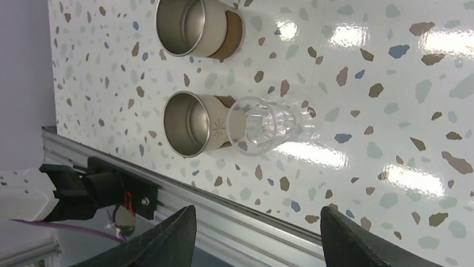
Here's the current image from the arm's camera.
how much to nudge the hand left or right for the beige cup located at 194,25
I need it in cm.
8.2 centimetres to the left

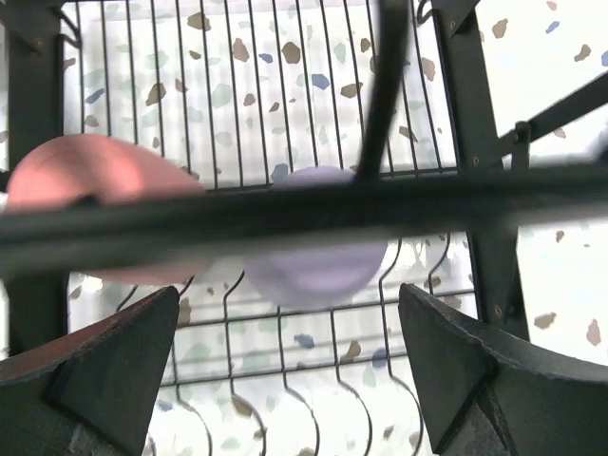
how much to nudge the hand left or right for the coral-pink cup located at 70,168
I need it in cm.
8.4 centimetres to the left

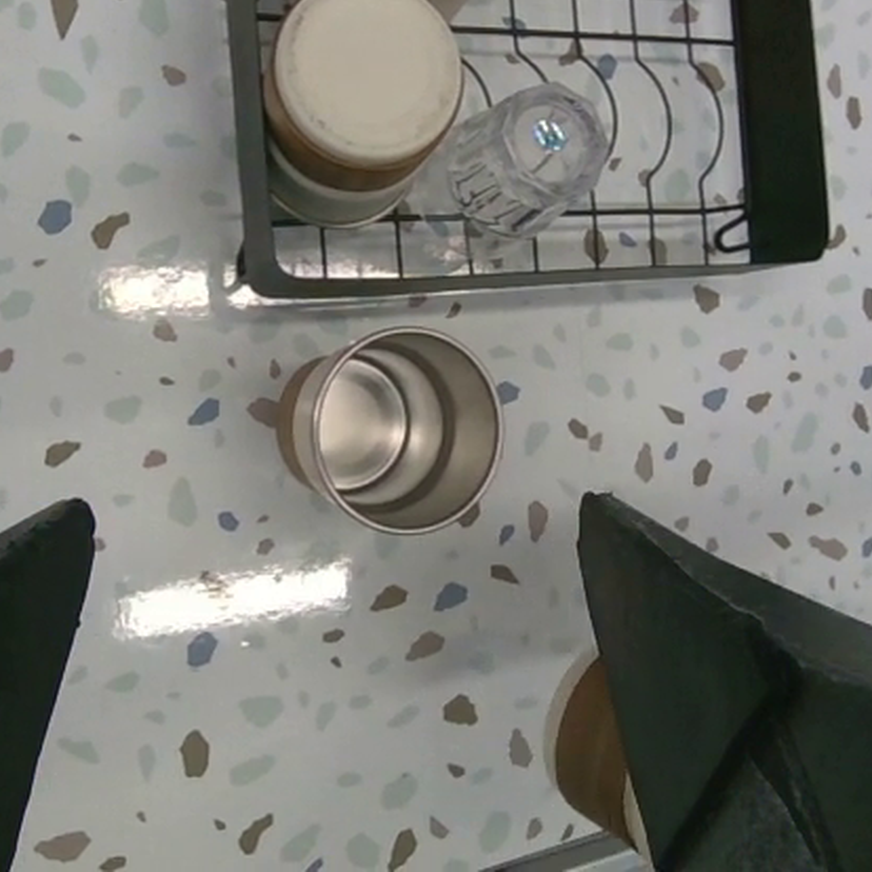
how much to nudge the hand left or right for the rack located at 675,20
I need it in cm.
17.5 centimetres to the right

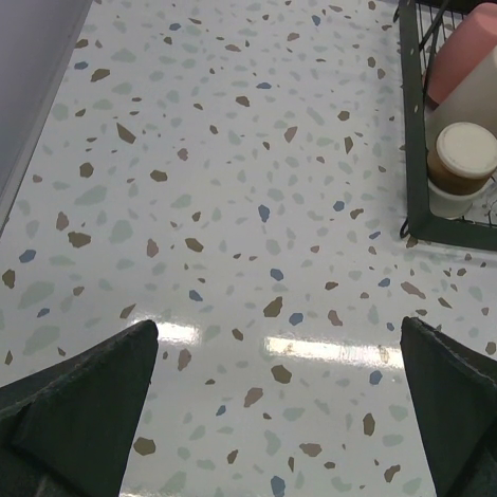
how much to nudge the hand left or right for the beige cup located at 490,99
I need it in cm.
20.1 centimetres to the right

